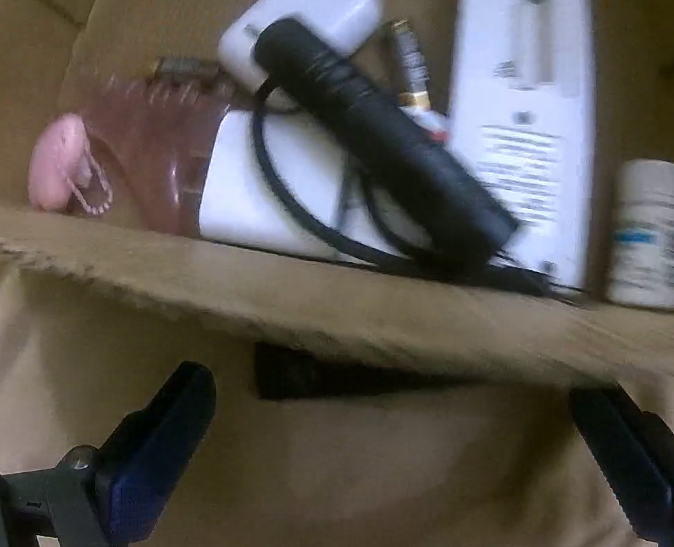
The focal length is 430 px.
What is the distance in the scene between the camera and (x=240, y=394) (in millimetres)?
129

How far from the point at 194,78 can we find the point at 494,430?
0.163 metres

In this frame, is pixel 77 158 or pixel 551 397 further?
pixel 77 158

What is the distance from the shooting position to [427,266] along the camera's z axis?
0.362 ft

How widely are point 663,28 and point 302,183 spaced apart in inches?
6.28

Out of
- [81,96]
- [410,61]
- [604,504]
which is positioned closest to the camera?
[604,504]

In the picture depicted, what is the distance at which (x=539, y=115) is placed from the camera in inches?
4.43

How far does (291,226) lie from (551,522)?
12.0 centimetres

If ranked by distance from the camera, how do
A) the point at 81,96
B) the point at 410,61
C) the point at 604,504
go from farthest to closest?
the point at 81,96, the point at 410,61, the point at 604,504

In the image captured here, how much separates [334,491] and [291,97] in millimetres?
115

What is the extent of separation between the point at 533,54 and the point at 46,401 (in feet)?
0.729

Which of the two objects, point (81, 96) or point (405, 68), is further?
point (81, 96)

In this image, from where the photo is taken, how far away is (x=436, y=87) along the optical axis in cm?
13.3

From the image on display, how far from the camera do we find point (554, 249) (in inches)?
4.43

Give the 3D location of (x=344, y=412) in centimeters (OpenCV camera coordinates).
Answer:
(0.2, 4.2, 12.3)

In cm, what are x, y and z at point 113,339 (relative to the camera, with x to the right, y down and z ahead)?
(-8.2, 2.5, 14.0)

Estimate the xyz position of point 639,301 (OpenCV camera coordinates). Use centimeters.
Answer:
(9.1, 1.0, 10.5)

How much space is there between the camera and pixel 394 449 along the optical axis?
4.66 inches

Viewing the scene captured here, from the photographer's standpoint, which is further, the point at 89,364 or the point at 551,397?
the point at 89,364

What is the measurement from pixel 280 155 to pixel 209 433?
90 mm

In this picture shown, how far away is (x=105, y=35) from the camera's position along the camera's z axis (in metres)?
0.162

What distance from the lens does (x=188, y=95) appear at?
14.8 centimetres

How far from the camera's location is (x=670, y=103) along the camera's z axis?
11.4 centimetres
